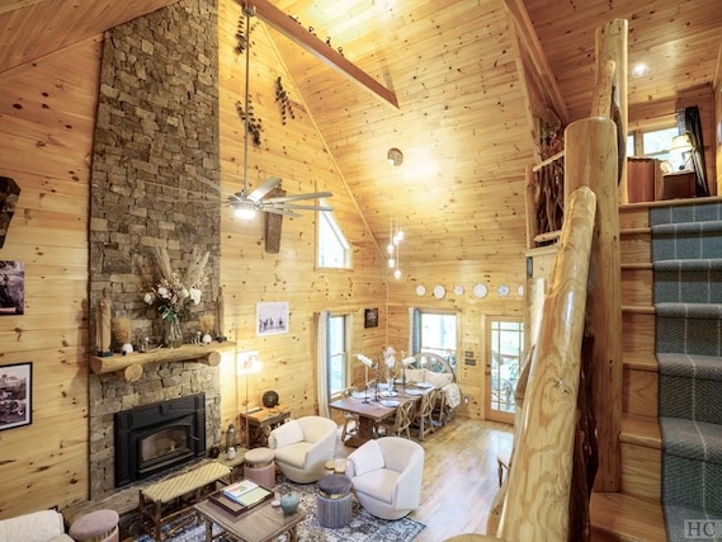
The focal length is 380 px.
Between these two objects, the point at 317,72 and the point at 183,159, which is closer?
the point at 183,159

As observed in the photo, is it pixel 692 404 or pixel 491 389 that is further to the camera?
pixel 491 389

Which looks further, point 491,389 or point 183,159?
point 491,389

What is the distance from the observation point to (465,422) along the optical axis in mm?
7575

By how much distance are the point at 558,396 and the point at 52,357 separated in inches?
188

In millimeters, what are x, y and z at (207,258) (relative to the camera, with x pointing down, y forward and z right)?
(-171, 5206, -2082)

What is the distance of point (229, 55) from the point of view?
18.1ft

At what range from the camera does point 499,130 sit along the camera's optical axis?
5.44 meters

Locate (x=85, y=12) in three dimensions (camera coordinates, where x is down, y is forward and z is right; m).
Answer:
(-2.26, 3.35, -2.40)

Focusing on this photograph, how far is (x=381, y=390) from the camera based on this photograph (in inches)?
274

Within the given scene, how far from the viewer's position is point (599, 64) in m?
2.32

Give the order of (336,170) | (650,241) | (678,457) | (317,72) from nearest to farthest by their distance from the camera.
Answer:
(678,457) → (650,241) → (317,72) → (336,170)

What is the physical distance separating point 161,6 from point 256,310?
410cm

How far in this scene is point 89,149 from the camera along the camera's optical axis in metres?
4.24

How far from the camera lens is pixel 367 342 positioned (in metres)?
8.29

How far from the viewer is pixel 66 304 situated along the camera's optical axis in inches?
158

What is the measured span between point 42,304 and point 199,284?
163 cm

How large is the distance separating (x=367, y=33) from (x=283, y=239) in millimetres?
3261

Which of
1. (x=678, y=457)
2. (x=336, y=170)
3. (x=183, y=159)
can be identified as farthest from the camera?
(x=336, y=170)

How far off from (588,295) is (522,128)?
4.70 m

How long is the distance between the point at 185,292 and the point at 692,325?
4.74m

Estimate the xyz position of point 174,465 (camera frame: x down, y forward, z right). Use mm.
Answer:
(2406, 4760, -2313)

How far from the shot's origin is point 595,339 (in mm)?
1292
